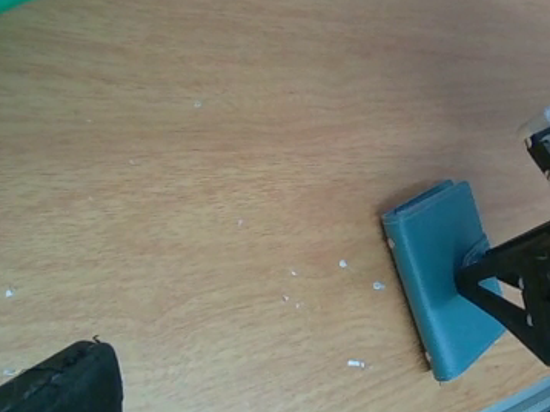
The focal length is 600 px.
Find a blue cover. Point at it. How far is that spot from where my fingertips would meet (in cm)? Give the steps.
Where the fingertips would meet: pixel (358, 376), depth ≈ 9.5 cm
Blue cover: pixel (437, 229), depth ≈ 36.6 cm
Ahead = object depth - fingertip depth = 36.6 - 9.5 = 27.1 cm
Right of the fingertips ≈ 5.0 cm
Down from the fingertips ≈ 0.7 cm
Total distance = sqrt(ahead^2 + right^2 + down^2) = sqrt(27.1^2 + 5.0^2 + 0.7^2) = 27.6 cm
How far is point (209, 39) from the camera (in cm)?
30.0
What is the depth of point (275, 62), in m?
0.32
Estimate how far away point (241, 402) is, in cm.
28.4
